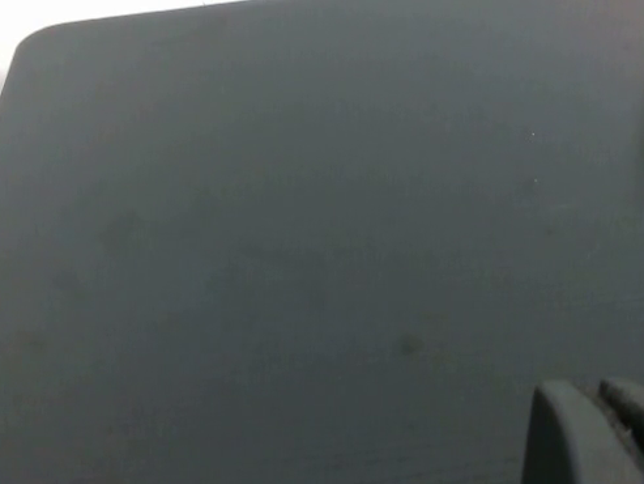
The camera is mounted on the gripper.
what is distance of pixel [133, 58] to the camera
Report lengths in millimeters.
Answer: 520 mm or so.
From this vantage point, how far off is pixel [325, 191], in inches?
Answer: Pixel [325, 191] sits about 15.7 in away.
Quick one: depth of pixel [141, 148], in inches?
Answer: The depth is 17.4 in.
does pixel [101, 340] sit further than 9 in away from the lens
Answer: yes
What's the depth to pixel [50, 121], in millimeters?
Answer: It's about 472 mm away.
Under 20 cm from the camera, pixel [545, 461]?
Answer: yes
